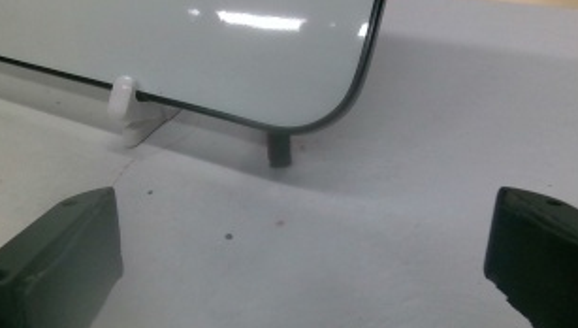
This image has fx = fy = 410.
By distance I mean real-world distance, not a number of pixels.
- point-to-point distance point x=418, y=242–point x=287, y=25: 11 cm
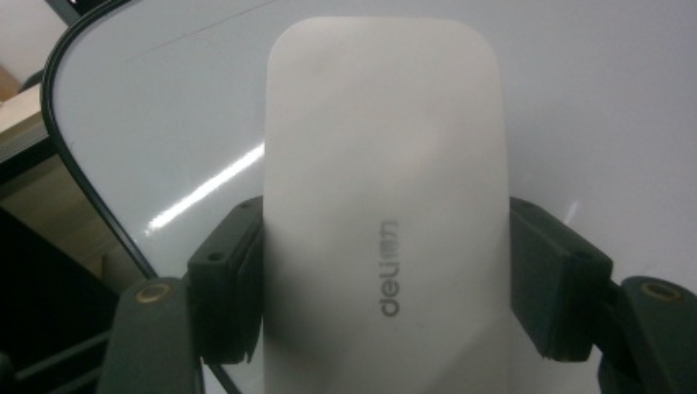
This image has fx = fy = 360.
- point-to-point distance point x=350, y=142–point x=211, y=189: 5 cm
